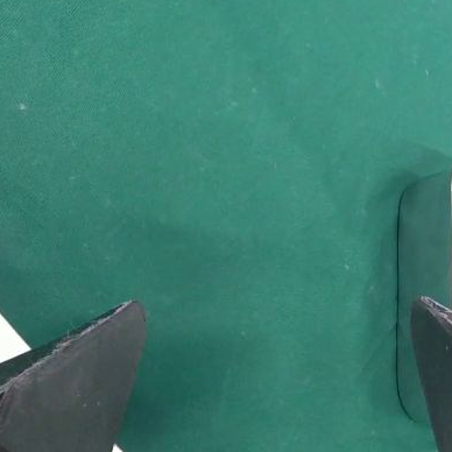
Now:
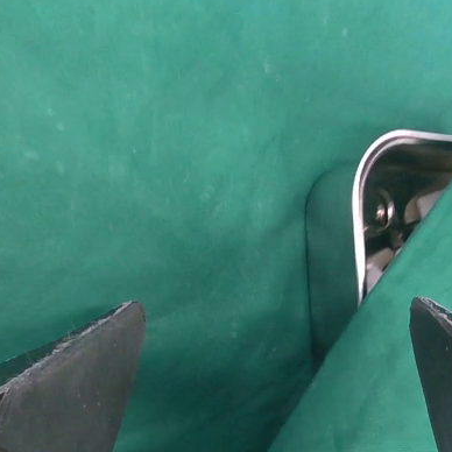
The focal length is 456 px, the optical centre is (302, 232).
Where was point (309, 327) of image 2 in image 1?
[394, 280]
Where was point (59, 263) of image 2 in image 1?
[240, 183]
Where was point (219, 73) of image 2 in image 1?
[347, 81]
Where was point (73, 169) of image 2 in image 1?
[256, 122]
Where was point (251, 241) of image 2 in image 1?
[359, 202]
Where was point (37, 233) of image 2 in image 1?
[230, 158]
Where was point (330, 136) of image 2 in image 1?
[415, 141]
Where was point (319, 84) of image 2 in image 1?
[409, 103]
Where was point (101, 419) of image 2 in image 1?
on the gripper
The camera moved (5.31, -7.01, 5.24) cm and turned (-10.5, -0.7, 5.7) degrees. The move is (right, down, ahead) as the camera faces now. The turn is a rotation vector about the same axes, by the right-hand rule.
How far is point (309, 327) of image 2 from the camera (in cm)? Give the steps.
In image 1: (394, 280)
Lens distortion: small
Without the rotation = (394, 280) rotated by (10.5, 0.7, -5.7) degrees = (400, 187)
Disparity in y = 187 - 327 = -140 px
Pixels from centre = 187 - 232 = -45 px
Depth = (focal length * move down - pixels from centre * move ahead) / disparity = (456 * (-7.01) - (-45) * 5.24) / (-140) = (-3196.56 - (-235.8)) / (-140) = -2960.76 / (-140) = 21.1 cm
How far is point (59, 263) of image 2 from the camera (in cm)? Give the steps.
In image 1: (240, 183)
Lens distortion: small
Without the rotation = (240, 183) rotated by (10.5, 0.7, -5.7) degrees = (235, 103)
Disparity in x = 235 - 59 = 176 px
Pixels from centre = 235 - 302 = -67 px
Depth = (focal length * move right - pixels from centre * move ahead) / disparity = (456 * 5.31 - (-67) * 5.24) / 176 = (2421.36 - (-351.08)) / 176 = 2772.44 / 176 = 15.8 cm
